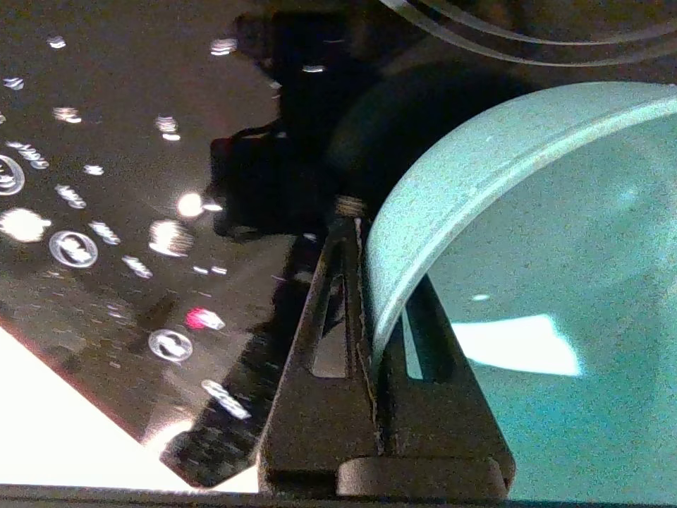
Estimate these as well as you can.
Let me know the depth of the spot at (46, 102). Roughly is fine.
About 5in.

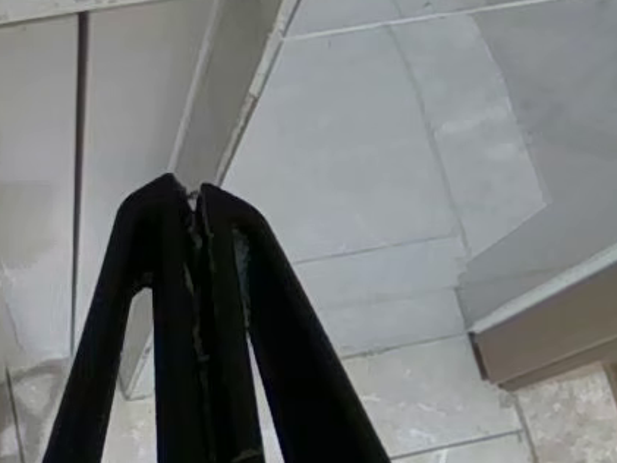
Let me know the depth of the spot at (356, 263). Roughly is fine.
About 27in.

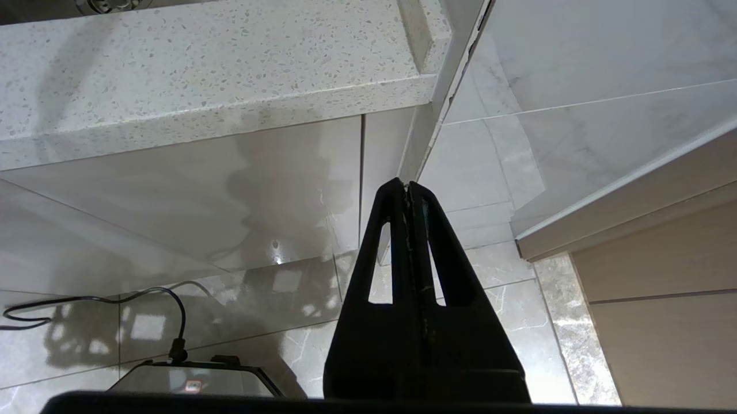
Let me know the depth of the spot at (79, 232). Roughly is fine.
About 20in.

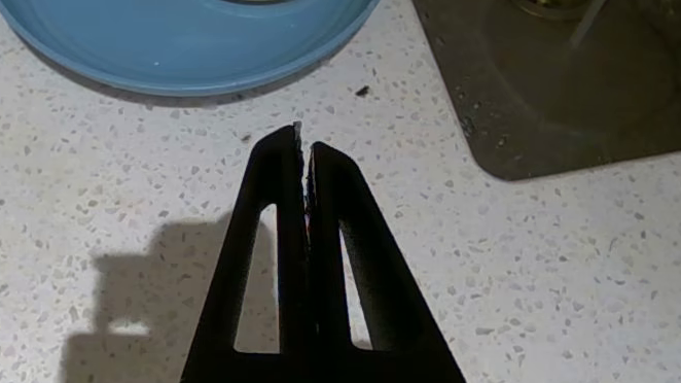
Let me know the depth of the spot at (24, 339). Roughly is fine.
About 9in.

